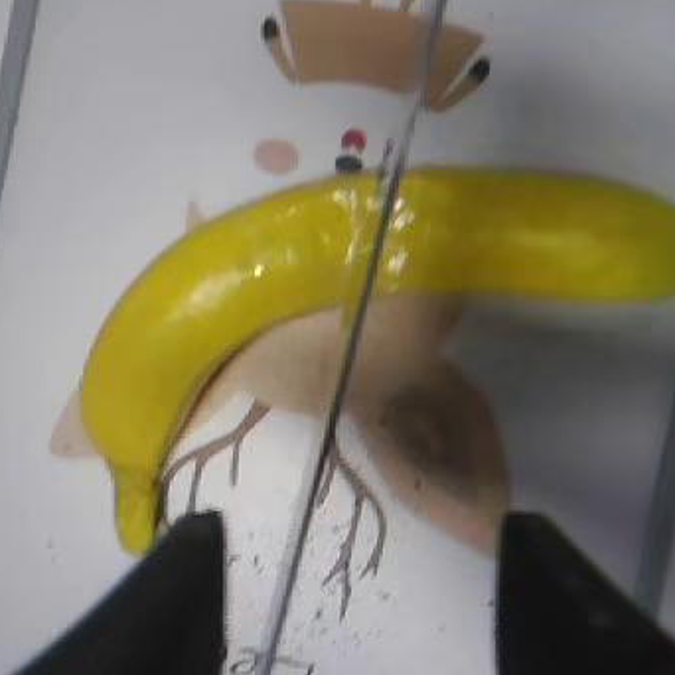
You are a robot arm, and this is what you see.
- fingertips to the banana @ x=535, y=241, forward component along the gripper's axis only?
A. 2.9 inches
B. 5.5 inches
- B.
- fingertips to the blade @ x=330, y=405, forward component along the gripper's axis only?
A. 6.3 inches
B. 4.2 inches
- A.
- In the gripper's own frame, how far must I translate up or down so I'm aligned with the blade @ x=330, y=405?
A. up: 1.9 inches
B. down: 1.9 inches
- B.
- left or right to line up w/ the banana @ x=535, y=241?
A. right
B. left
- A.
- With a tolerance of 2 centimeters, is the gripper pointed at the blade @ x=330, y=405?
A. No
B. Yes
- A.
